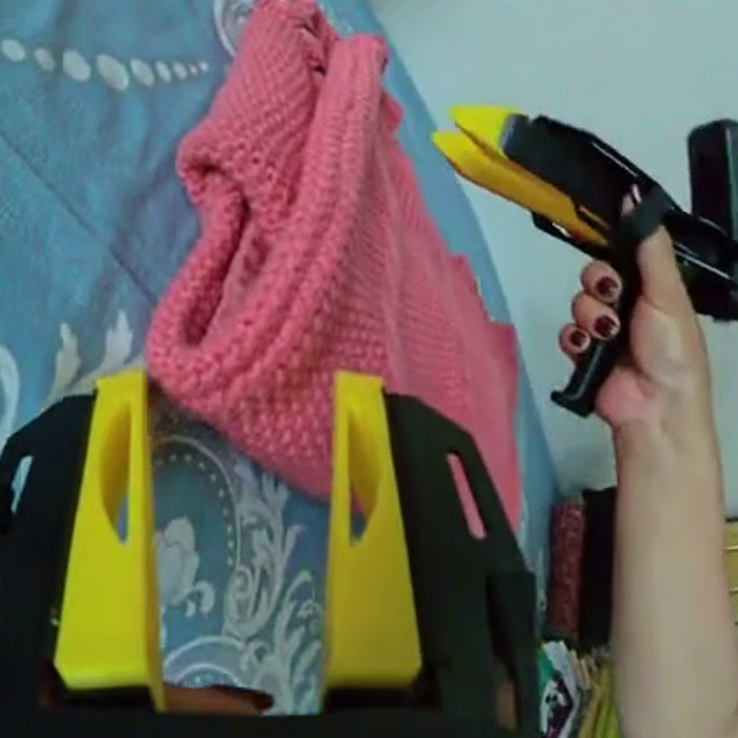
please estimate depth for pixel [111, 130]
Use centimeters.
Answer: ~20.8 centimeters
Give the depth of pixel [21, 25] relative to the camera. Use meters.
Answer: ~0.160 meters
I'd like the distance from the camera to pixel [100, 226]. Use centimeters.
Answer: ~19.8 centimeters
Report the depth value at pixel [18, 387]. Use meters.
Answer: ~0.153 meters
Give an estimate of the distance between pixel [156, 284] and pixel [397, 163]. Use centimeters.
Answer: ~37.4 centimeters
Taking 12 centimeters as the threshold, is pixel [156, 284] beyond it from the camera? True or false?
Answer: True
